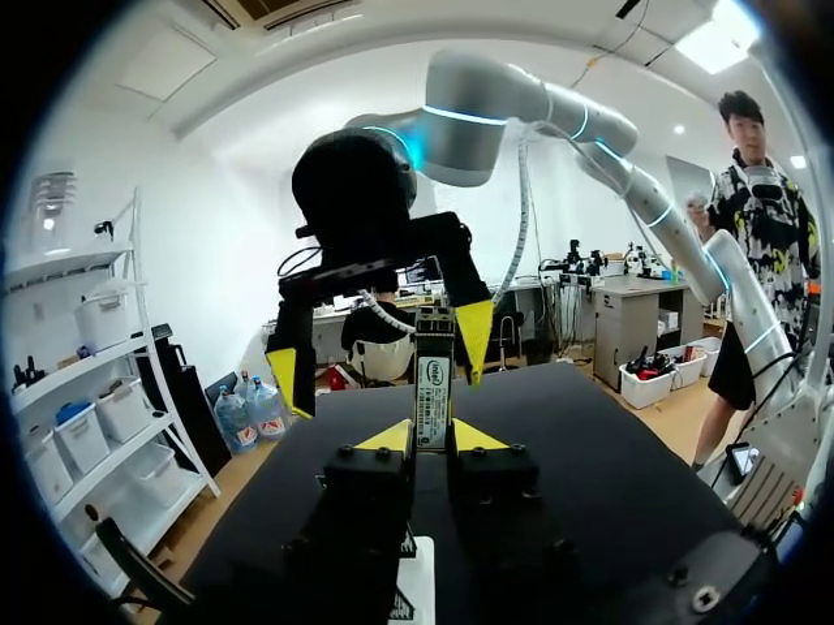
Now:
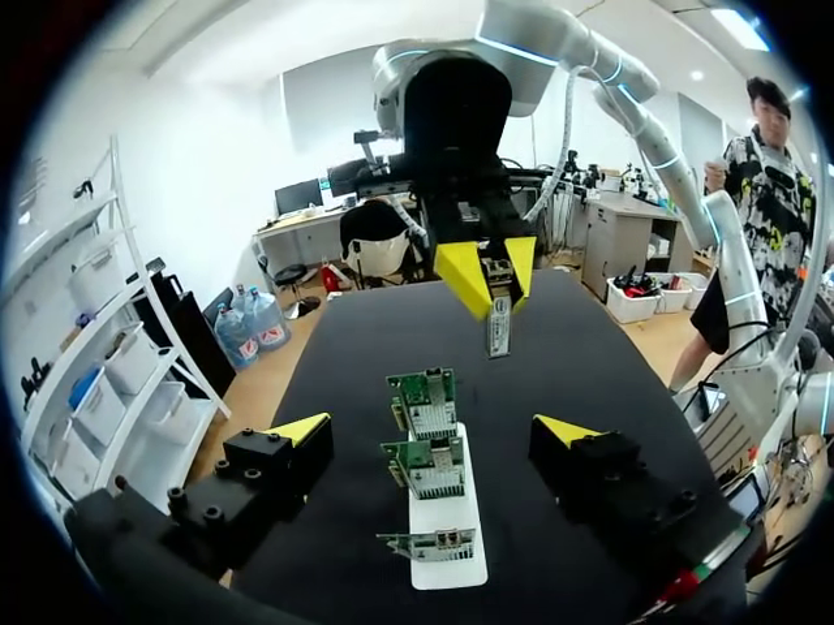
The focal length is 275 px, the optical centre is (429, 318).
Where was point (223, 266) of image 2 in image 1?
[231, 350]
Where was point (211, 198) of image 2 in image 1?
[225, 280]
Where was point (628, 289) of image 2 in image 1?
[641, 372]
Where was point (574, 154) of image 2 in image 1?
[575, 243]
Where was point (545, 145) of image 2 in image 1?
[548, 239]
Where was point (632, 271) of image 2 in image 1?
[644, 353]
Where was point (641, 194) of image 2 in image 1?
[645, 272]
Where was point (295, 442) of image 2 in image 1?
on the gripper
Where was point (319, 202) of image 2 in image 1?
[330, 301]
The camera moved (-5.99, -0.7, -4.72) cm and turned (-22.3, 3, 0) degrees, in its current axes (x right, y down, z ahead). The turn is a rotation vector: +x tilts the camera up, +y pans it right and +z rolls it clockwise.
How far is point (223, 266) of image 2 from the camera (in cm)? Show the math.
Same point in image 1: (231, 350)
Lens distortion: too large to triangulate
Depth by eye ≈ 184.6 cm
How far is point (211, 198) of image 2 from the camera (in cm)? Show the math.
Same point in image 1: (225, 280)
Lens distortion: too large to triangulate
Depth by eye ≈ 162.3 cm
